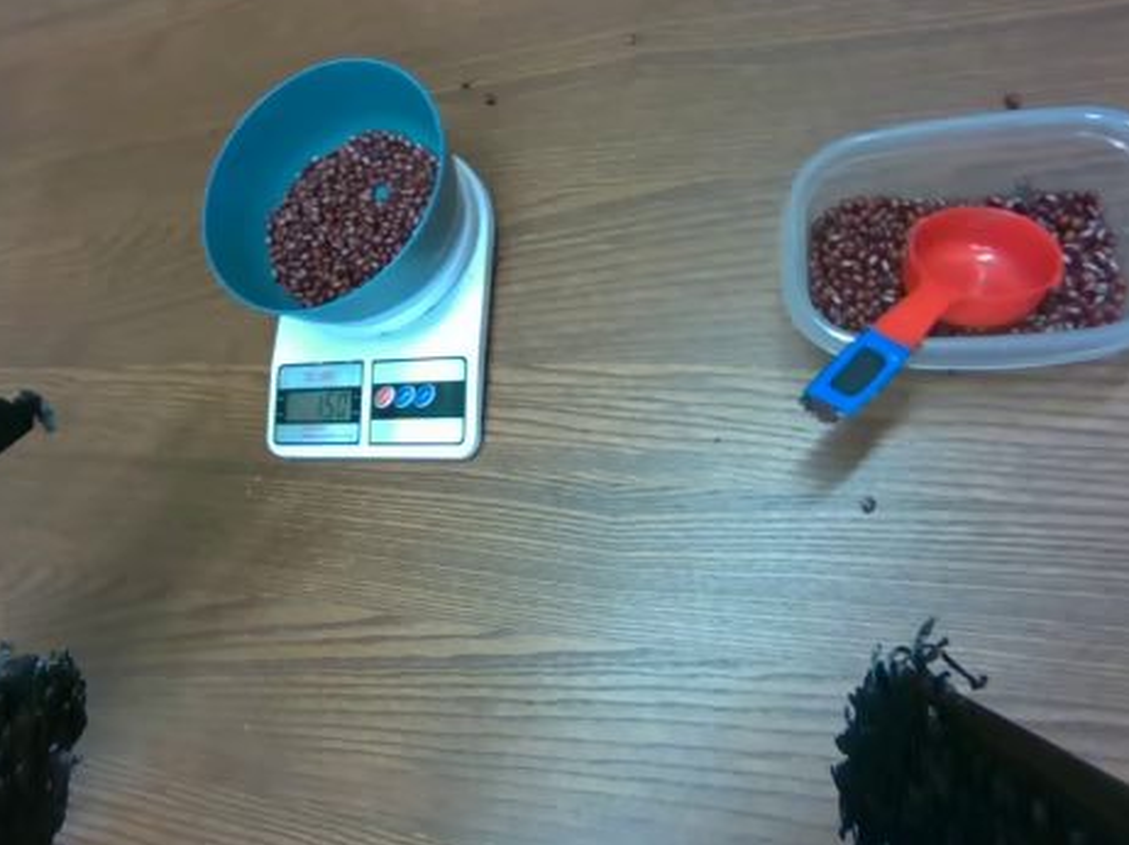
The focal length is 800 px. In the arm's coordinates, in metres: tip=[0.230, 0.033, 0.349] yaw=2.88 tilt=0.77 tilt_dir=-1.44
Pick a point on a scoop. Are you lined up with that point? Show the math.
Scoop: at (986, 262)
Spot straight below the gripper: (708, 648)
Offset right in the image ~ 0.147 m
Offset up in the image ~ 0.181 m
Image right, in the arm's axes = (cos(yaw), sin(yaw)) = (cos(2.88), sin(2.88)) = (-0.966, 0.259)
Image up, in the arm's axes = (-sin(yaw), cos(yaw)) = (-0.259, -0.966)
Move = offset right * image right + offset up * image up = 0.147 * (-0.966, 0.259) + 0.181 * (-0.259, -0.966) = (-0.189, -0.137) m
Target = tip + move = (0.230, 0.033) + (-0.189, -0.137) = (0.041, -0.104) m
Distance to move = sqrt((-0.189)**2 + (-0.137)**2) = 0.233 m
Lined up (within 0.02 m)? 0.233 >= 0.02, so no
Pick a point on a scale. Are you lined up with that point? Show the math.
Scale: at (377, 379)
Spot straight below the gripper: (708, 648)
Offset right in the image ~ -0.195 m
Offset up in the image ~ 0.166 m
Image right, in the arm's axes = (cos(yaw), sin(yaw)) = (cos(2.88), sin(2.88)) = (-0.966, 0.259)
Image up, in the arm's axes = (-sin(yaw), cos(yaw)) = (-0.259, -0.966)
Move = offset right * image right + offset up * image up = -0.195 * (-0.966, 0.259) + 0.166 * (-0.259, -0.966) = (0.145, -0.211) m
Target = tip + move = (0.230, 0.033) + (0.145, -0.211) = (0.375, -0.178) m
Distance to move = sqrt(0.145**2 + (-0.211)**2) = 0.256 m
Lined up (within 0.02 m)? 0.256 >= 0.02, so no
